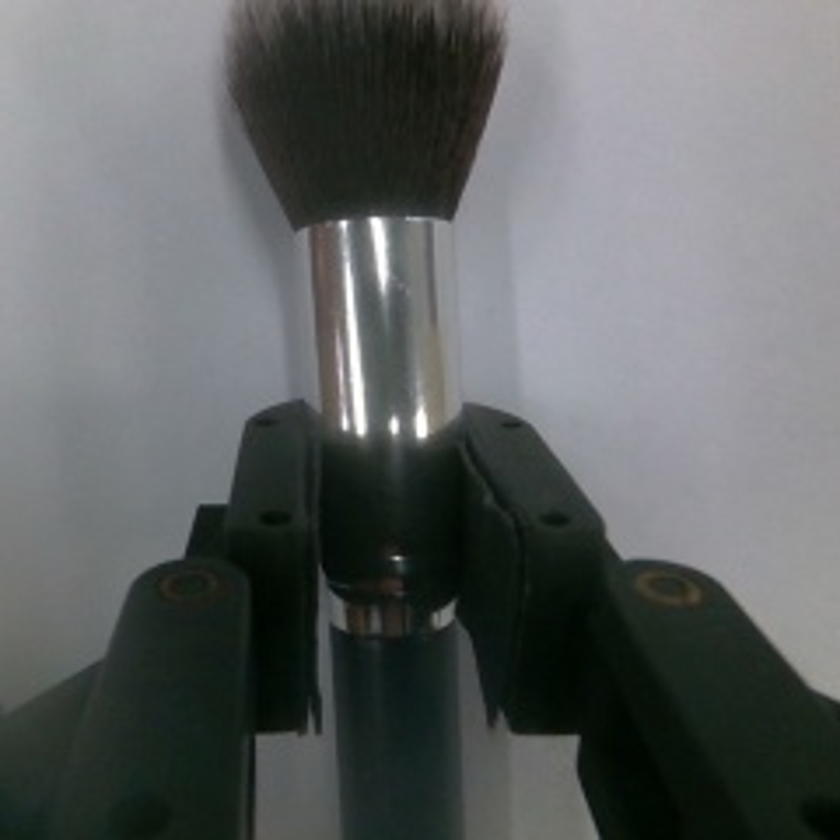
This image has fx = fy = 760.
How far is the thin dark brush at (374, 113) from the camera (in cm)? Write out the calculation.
Actual size ≈ 2.7 cm
Edge pixels: (243, 113), (484, 113)
Size in the image = 484 − 243 = 241 px
Depth = focal length × actual size ÷ size in the image = 760 × 2.7 ÷ 241 = 8.5 cm
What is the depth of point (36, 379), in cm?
11.4
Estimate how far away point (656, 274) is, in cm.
10.6
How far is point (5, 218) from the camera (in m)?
0.113
